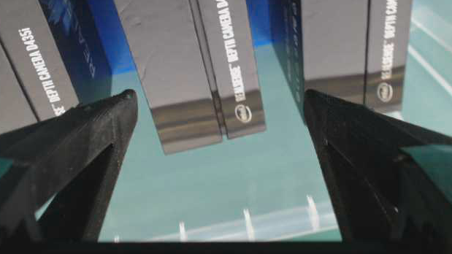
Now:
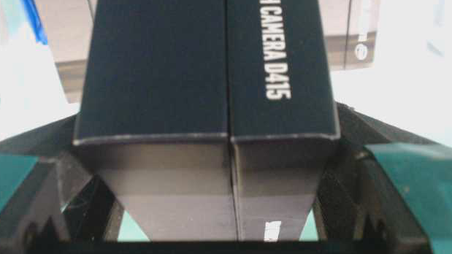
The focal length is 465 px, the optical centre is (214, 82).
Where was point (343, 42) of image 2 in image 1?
[361, 82]
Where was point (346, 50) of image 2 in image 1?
[365, 92]
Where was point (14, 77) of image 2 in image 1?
out of view
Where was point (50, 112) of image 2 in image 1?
hidden
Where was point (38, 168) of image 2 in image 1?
on the gripper
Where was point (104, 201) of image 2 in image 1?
on the gripper
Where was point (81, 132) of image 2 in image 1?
on the gripper
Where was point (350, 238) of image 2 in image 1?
on the gripper
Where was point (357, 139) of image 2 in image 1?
on the gripper
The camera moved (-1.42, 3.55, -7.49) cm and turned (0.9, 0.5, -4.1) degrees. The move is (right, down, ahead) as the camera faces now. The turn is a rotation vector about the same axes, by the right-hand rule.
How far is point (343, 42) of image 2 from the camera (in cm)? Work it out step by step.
In image 1: (361, 82)
Lens distortion: small
Without the rotation = (361, 82) rotated by (-0.9, -0.5, 4.1) degrees = (356, 100)
Parallax in y = 100 - 42 = 58 px
Pixels from centre = 100 - 82 = 18 px
Depth = (focal length · move down - pixels from centre · move ahead) / parallax = (465 · 3.55 - 18 · (-7.49)) / 58 = (1650.75 - (-134.82)) / 58 = 1785.57 / 58 = 30.8 cm
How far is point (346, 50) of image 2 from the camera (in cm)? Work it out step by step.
In image 1: (365, 92)
Lens distortion: small
Without the rotation = (365, 92) rotated by (-0.9, -0.5, 4.1) degrees = (359, 110)
Parallax in y = 110 - 50 = 60 px
Pixels from centre = 110 - 82 = 28 px
Depth = (focal length · move down - pixels from centre · move ahead) / parallax = (465 · 3.55 - 28 · (-7.49)) / 60 = (1650.75 - (-209.72)) / 60 = 1860.47 / 60 = 31.0 cm
